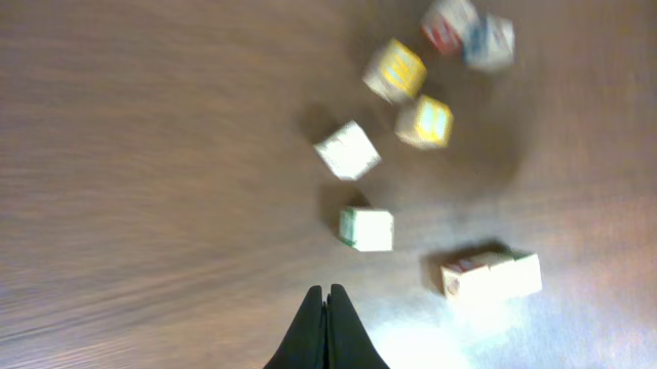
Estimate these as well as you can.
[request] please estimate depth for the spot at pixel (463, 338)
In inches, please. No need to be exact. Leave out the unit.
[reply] 13
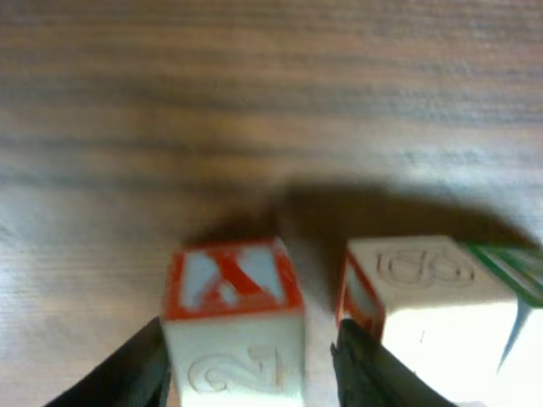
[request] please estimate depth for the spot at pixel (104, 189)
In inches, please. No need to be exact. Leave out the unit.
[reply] 4
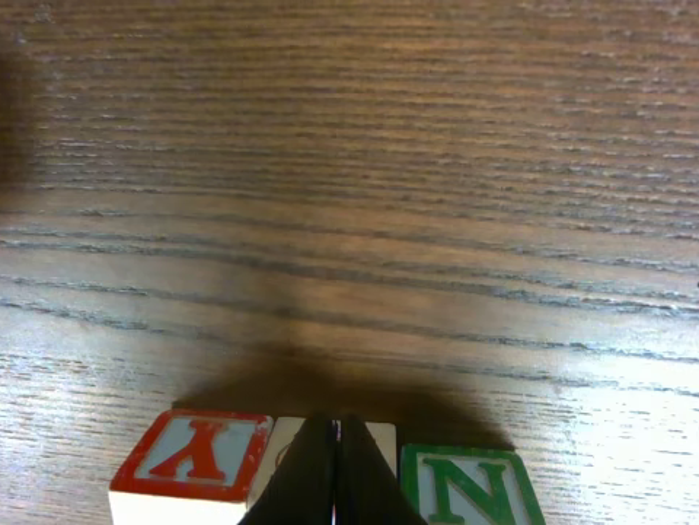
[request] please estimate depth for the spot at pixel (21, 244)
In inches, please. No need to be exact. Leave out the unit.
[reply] 4
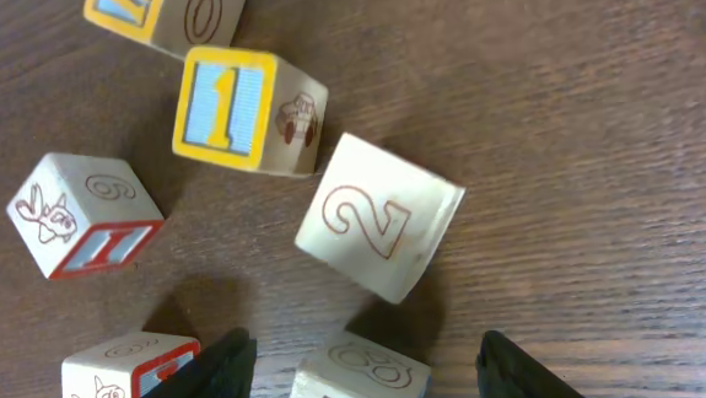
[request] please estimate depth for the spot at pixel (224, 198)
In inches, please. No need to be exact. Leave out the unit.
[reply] 6
